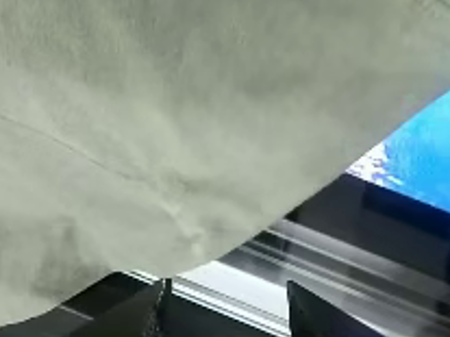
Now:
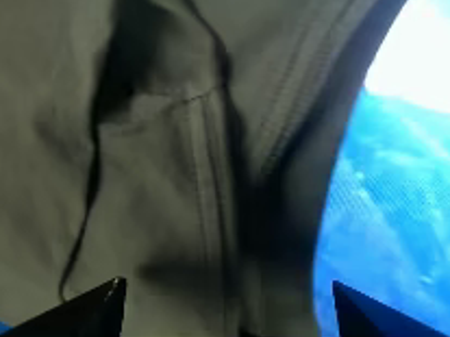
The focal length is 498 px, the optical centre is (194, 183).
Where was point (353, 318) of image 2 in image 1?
on the gripper
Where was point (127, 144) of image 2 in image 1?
out of view
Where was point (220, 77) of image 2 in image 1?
out of view
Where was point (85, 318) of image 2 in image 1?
on the gripper
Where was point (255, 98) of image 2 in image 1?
out of view
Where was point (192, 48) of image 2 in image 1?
out of view
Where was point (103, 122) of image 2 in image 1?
out of view
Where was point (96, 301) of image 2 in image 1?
on the gripper
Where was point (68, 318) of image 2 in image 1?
on the gripper
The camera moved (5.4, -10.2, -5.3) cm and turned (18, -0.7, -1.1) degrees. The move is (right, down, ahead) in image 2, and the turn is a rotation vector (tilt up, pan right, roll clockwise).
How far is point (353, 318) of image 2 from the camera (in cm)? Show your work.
In image 1: it moves with the camera, so can't triangulate
Estimated depth ≈ 14.4 cm
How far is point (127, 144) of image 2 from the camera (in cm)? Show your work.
In image 1: out of view, so can't triangulate
Estimated depth ≈ 19.3 cm
